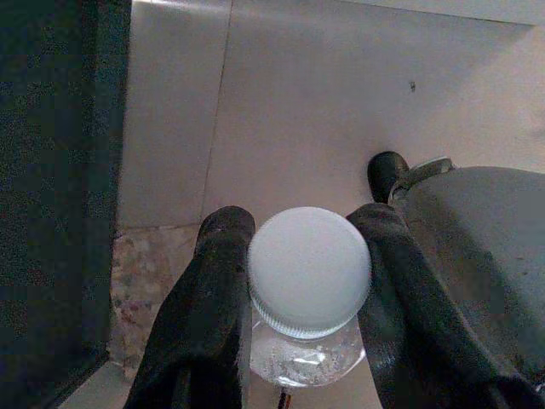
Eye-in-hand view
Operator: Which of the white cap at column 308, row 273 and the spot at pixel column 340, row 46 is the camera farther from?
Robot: spot at pixel column 340, row 46
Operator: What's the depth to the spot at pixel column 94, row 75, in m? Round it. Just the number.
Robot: 0.67
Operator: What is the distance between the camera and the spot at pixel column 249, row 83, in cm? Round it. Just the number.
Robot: 66
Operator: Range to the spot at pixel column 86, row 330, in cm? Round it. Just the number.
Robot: 85
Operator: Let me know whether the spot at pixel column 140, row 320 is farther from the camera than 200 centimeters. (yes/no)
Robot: no
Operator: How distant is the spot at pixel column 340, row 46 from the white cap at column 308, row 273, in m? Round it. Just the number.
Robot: 0.62
